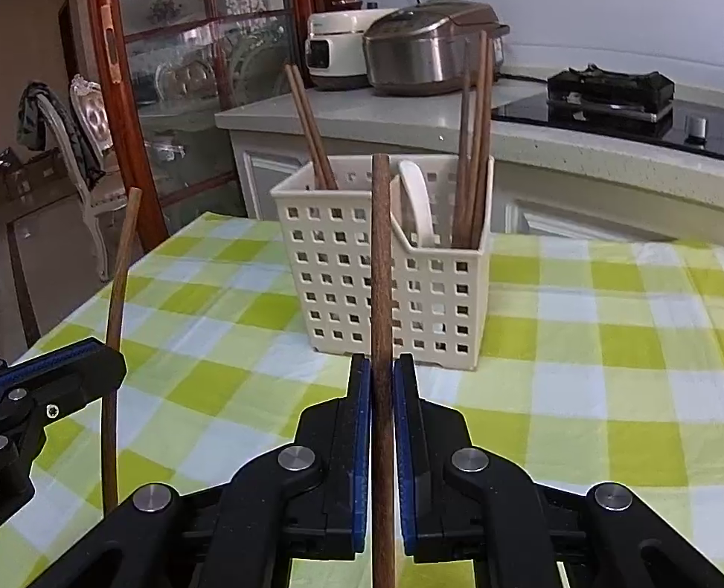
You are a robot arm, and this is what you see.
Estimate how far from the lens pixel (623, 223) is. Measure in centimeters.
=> 53.9 centimeters.
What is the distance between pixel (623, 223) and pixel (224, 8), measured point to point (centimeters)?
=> 128.3 centimeters.
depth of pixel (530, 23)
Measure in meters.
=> 0.981 meters.
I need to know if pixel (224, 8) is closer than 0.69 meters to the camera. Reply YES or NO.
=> NO.
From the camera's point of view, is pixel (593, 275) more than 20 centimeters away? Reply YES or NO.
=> YES.
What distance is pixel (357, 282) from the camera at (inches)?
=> 13.1 inches.
